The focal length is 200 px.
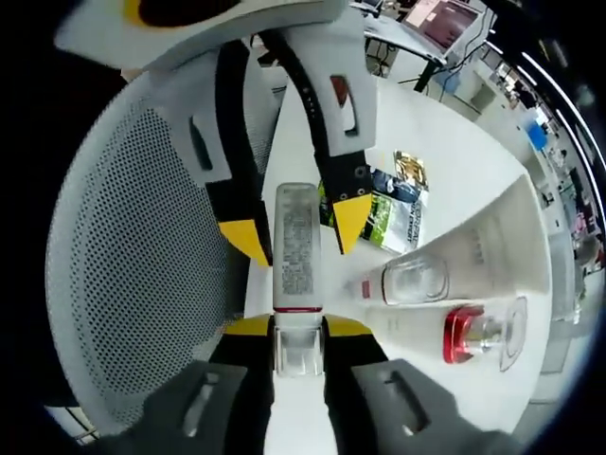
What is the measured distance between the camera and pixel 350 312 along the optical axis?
0.650ft

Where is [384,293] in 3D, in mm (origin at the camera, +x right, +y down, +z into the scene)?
(59, 46, 127)

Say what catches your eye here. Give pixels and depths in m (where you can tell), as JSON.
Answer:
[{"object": "printed white label", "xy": [295, 242], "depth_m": 0.117}, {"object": "small red-capped bottle", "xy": [468, 334]}, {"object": "white tray", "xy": [535, 237]}, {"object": "white tube", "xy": [445, 261], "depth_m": 0.106}, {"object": "white perforated basket wall", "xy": [123, 257]}]

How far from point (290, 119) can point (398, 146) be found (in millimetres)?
186

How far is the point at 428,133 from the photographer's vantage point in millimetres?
325

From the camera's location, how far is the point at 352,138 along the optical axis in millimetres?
76

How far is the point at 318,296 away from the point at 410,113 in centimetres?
44.0

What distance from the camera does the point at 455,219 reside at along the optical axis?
0.258 metres

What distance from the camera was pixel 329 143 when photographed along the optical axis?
0.077 meters

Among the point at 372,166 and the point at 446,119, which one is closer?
the point at 372,166

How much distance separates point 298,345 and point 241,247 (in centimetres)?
6.4

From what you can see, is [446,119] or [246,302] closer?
[246,302]

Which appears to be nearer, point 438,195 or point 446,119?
point 438,195

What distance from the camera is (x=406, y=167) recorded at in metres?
0.277

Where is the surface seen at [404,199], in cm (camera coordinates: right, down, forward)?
(14.5, -3.9, 25.1)

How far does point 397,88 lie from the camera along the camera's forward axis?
0.378 meters

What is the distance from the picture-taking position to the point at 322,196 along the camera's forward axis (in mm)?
238

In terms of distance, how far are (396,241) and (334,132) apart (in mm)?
195
